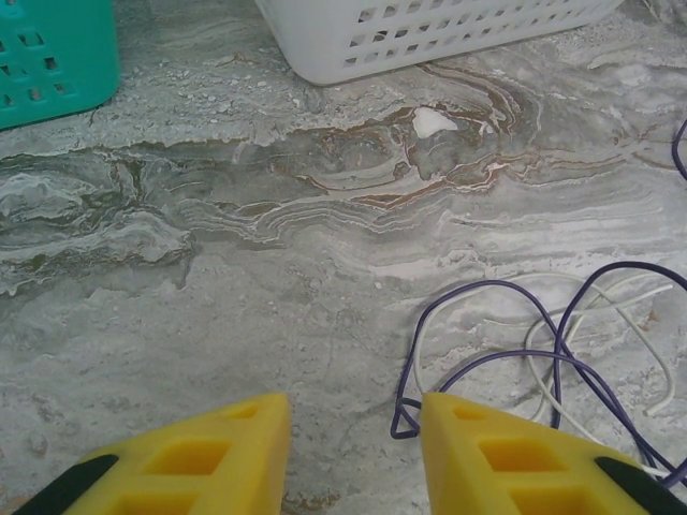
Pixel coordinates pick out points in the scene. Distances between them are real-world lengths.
1. What is the direct line distance between point (642, 211) and point (166, 114)? Tell me briefly.
Around 22.2 cm.
2. Is the distance from the camera to point (642, 211) smaller than the distance from the camera to point (371, 429)? Answer yes or no.
no
3. the depth at point (468, 393)? Tell me briefly.
It's about 14.9 cm away.
4. How far from the camera would you say point (589, 61) is? Tell me briefly.
It's roughly 23.6 cm from the lens.
